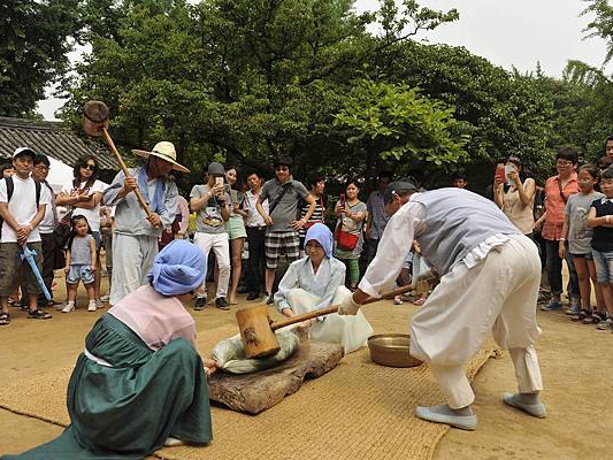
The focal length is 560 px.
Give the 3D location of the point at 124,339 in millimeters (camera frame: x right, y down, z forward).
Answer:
(-922, 557, 2843)

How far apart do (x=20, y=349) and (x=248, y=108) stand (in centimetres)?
453

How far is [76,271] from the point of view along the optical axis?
6668mm

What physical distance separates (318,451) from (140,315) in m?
1.16

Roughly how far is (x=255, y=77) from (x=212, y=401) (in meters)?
6.48

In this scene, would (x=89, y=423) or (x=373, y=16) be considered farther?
(x=373, y=16)

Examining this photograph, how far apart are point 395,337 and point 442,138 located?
4.17m

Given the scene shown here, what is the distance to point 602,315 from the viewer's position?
611 cm

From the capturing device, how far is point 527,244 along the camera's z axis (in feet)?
10.5

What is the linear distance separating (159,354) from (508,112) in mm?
9669

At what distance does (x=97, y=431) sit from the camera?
269 cm

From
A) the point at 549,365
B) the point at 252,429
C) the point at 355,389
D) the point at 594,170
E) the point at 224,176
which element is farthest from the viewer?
the point at 224,176

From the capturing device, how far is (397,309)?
696 cm

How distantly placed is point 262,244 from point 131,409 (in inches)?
199

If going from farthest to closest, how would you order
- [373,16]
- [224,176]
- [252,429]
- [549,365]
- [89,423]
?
1. [373,16]
2. [224,176]
3. [549,365]
4. [252,429]
5. [89,423]

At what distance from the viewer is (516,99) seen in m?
11.1

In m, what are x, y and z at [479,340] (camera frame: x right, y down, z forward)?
(0.97, 0.63, 3.13)

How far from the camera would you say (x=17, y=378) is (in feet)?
13.5

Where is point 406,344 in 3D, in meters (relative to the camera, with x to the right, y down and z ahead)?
(0.83, 0.95, 4.62)

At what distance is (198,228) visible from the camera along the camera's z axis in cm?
696

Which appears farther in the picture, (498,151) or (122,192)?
(498,151)

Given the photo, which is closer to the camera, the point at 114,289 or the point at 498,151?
the point at 114,289

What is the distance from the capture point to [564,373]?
4387mm
